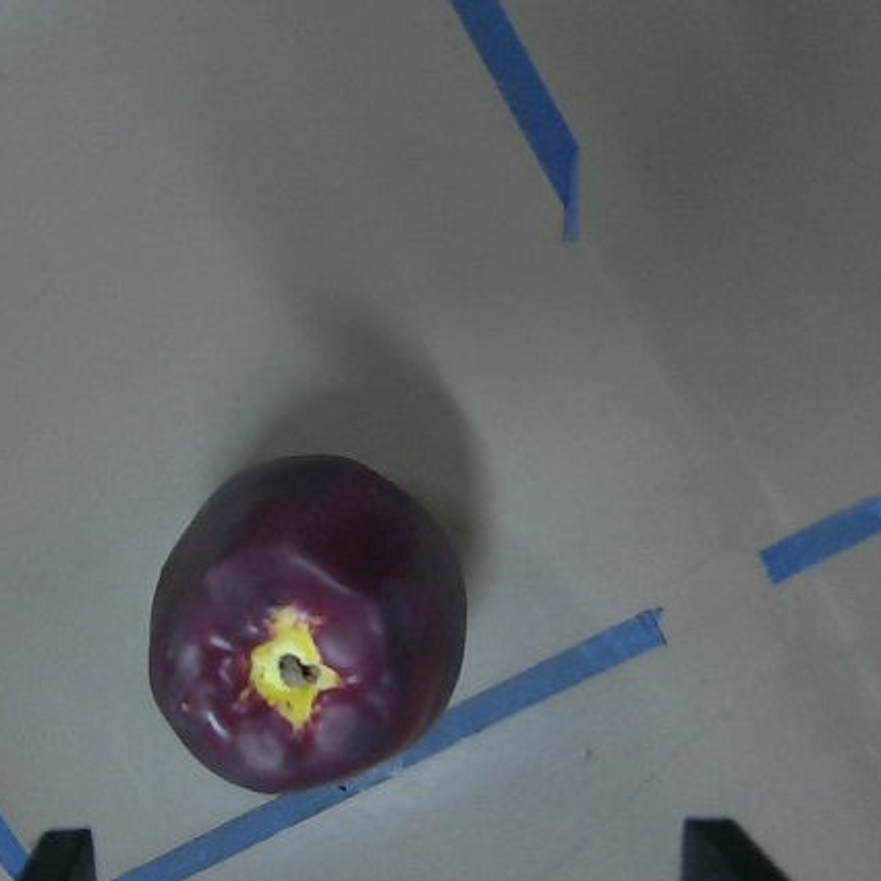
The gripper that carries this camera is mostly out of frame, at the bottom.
Q1. Is 11 cm more than the distance from the fingertips to the apple at (309, 612)? Answer yes or no.
A1. Yes

